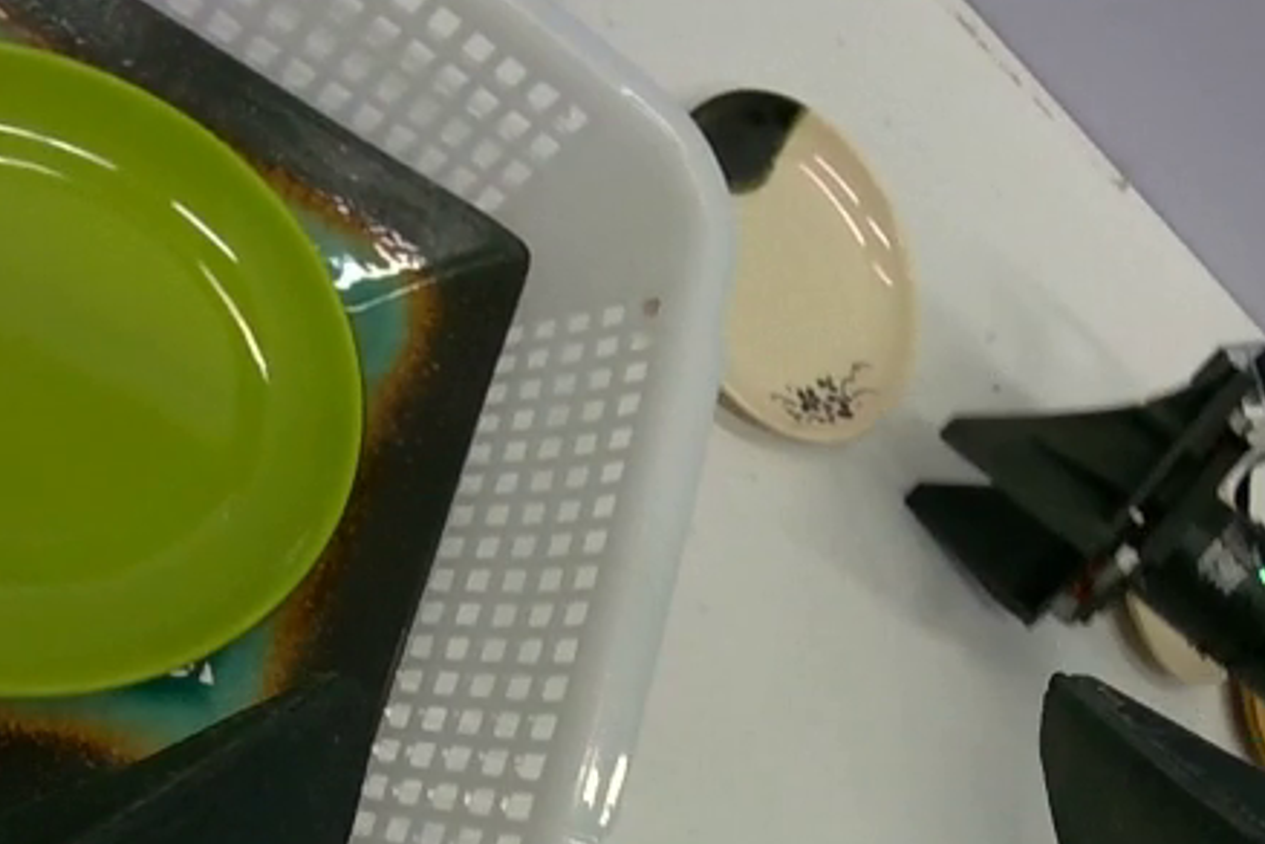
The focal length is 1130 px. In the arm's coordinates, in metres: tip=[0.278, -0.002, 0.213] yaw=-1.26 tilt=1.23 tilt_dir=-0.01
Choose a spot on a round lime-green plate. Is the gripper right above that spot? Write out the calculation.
Round lime-green plate: at (41, 400)
Going straight down, the gripper lands at: (205, 768)
Gap right in the picture ≈ -0.056 m
Gap up in the picture ≈ 0.080 m
Picture right, in the arm's axes = (cos(yaw), sin(yaw)) = (cos(-1.26), sin(-1.26)) = (0.306, -0.952)
Picture up, in the arm's axes = (-sin(yaw), cos(yaw)) = (0.952, 0.306)
Move = gap right × picture right + gap up × picture up = -0.056 × (0.306, -0.952) + 0.080 × (0.952, 0.306) = (0.059, 0.078) m
New position = tip + move = (0.278, -0.002) + (0.059, 0.078) = (0.337, 0.076) m
Length of the move = √(0.059² + 0.078²) = 0.098 m
Lined up (within 0.02 m)? 0.098 ≥ 0.02, so no
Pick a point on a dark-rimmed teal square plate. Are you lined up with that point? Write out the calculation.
Dark-rimmed teal square plate: at (431, 267)
Going straight down, the gripper lands at: (205, 768)
Gap right in the picture ≈ 0.034 m
Gap up in the picture ≈ 0.142 m
Picture right, in the arm's axes = (cos(yaw), sin(yaw)) = (cos(-1.26), sin(-1.26)) = (0.306, -0.952)
Picture up, in the arm's axes = (-sin(yaw), cos(yaw)) = (0.952, 0.306)
Move = gap right × picture right + gap up × picture up = 0.034 × (0.306, -0.952) + 0.142 × (0.952, 0.306) = (0.146, 0.011) m
New position = tip + move = (0.278, -0.002) + (0.146, 0.011) = (0.424, 0.009) m
Length of the move = √(0.146² + 0.011²) = 0.146 m
Lined up (within 0.02 m)? 0.146 ≥ 0.02, so no
